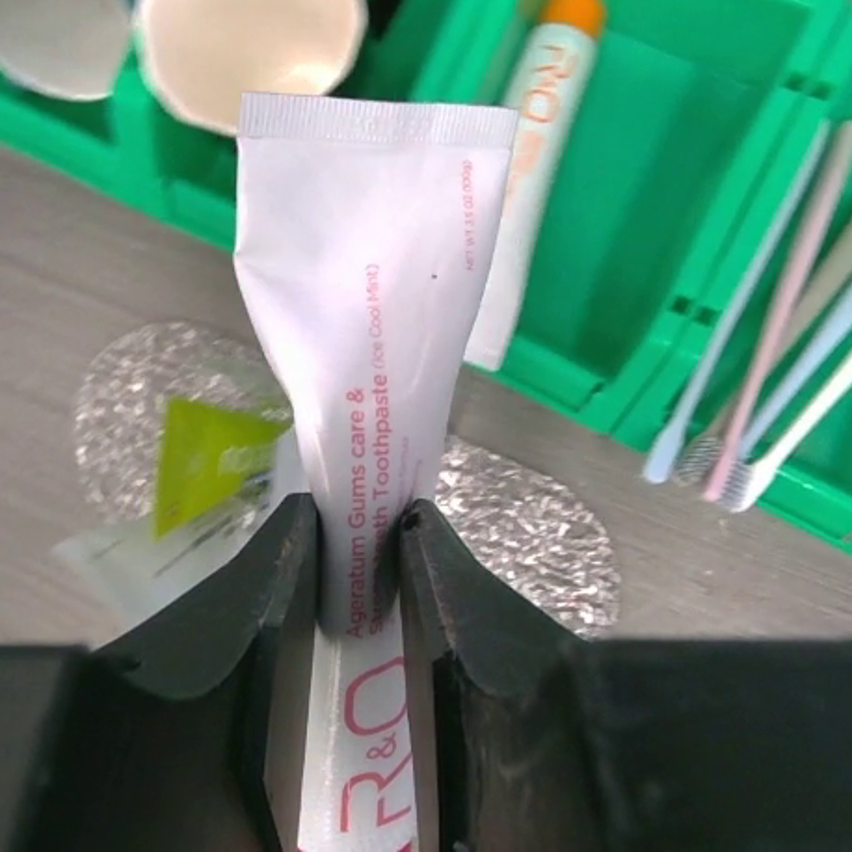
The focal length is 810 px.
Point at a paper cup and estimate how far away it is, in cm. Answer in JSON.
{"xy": [246, 25], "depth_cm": 29.1}
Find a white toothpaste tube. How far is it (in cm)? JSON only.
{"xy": [372, 177], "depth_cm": 13.1}
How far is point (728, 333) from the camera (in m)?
0.330
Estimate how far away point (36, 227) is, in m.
0.431
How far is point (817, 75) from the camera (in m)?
0.284
